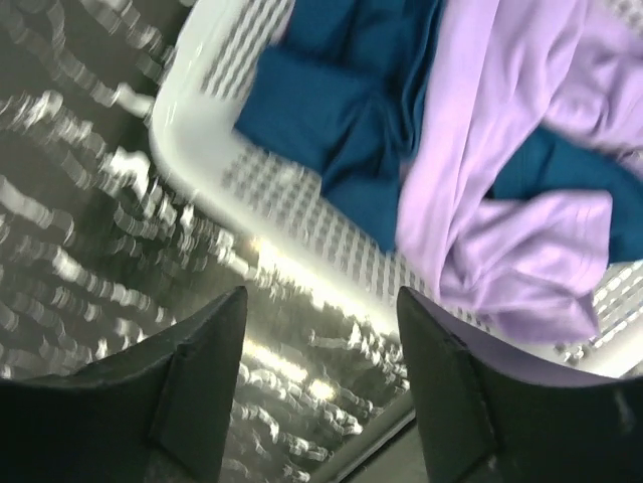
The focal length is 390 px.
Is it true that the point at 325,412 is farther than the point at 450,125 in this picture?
Yes

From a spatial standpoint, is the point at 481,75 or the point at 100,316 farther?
the point at 100,316

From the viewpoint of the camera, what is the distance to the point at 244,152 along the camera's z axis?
263mm

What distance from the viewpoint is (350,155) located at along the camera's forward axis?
26.7 centimetres

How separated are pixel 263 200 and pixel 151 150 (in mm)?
144

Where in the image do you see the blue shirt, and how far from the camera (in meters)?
[342, 111], 0.249 meters

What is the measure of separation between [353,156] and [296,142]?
0.039 m

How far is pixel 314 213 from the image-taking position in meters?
0.272

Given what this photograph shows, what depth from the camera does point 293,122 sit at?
0.845ft

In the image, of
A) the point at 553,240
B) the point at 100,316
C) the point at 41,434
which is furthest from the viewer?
the point at 100,316

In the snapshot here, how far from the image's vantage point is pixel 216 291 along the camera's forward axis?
0.383 meters

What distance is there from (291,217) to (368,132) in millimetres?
75

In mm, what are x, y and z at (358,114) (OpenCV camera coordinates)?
(21, -85, 253)

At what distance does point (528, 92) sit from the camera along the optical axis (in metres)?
0.237

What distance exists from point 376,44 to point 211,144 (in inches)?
4.77

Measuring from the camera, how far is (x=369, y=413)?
1.441ft

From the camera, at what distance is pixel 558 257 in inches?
10.69

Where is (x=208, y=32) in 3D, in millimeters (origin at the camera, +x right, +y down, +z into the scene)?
(-62, -113, 207)
